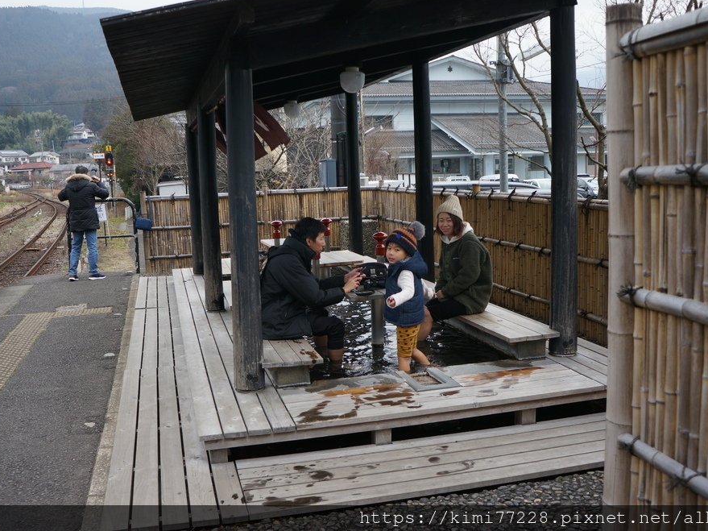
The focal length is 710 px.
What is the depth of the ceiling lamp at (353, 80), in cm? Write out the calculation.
Edge pixels: (352, 66), (352, 93)
Actual span: about 27.8 cm
Span in pixels = 93 - 66 = 27 px
Distance = focal length * actual span / span in pixels = 710 * 27.8 / 27 = 731.0 cm
